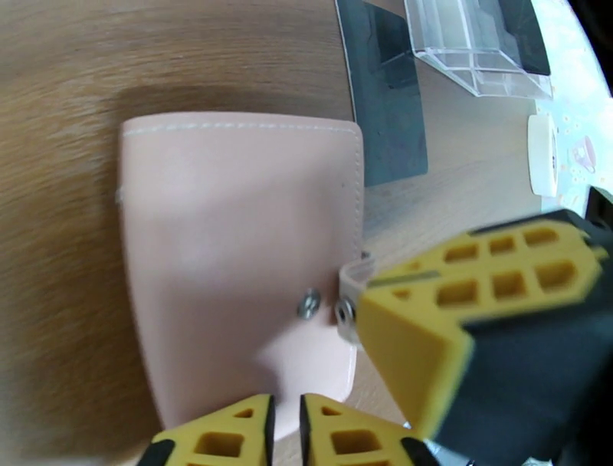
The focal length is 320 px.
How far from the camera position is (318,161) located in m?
0.076

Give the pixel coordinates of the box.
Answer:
(467, 47)

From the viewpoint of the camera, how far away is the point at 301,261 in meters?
0.078

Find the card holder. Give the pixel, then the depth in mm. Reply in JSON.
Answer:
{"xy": [237, 231], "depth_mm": 66}

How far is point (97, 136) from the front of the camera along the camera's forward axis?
0.213 ft

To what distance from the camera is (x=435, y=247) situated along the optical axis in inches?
3.37

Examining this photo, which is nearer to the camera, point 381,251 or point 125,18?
point 125,18

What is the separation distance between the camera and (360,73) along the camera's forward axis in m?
0.112

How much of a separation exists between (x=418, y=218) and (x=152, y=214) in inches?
5.09

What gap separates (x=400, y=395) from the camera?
63mm

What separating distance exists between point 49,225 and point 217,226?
0.144ft

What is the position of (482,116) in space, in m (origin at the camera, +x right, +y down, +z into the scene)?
(0.144, -0.093, 0.194)

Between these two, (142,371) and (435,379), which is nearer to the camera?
(435,379)

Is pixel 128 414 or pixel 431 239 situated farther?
pixel 431 239

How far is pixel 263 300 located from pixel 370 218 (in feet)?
0.229

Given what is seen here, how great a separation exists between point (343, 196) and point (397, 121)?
0.069 meters

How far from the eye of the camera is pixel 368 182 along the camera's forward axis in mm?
122

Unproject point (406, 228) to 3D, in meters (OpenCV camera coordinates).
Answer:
(0.054, -0.006, 0.143)

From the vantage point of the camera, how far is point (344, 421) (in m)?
0.061

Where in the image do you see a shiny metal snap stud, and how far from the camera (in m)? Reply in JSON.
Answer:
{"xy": [308, 303], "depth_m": 0.081}
